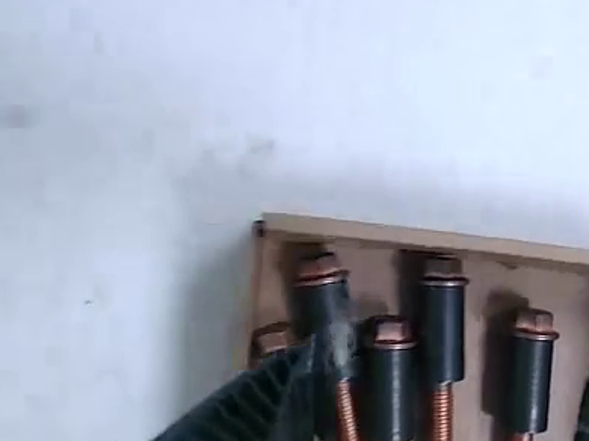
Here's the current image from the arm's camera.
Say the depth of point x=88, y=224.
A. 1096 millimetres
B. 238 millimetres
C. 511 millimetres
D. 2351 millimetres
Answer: B.
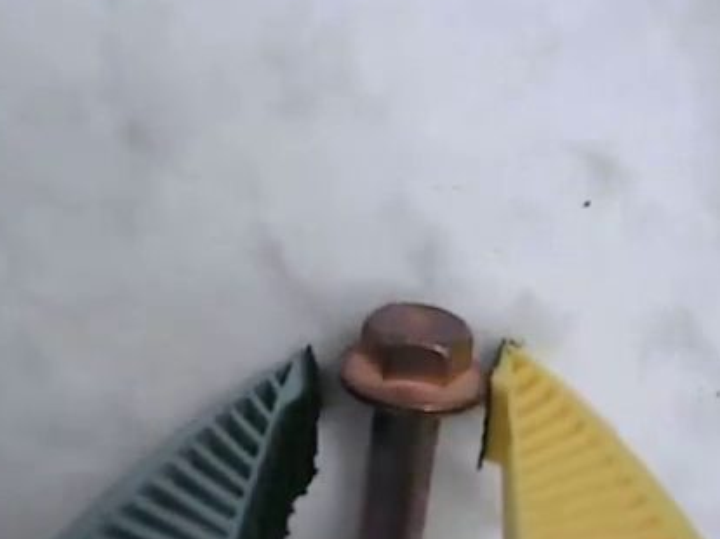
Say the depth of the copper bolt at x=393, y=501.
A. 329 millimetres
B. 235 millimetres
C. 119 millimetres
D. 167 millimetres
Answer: C.
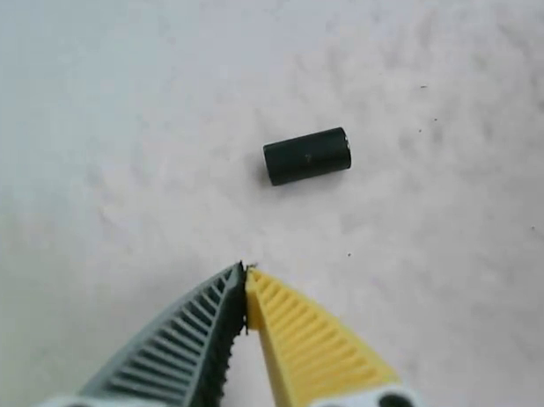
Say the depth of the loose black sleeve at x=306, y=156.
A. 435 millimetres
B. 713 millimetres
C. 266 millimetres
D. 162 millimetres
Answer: D.
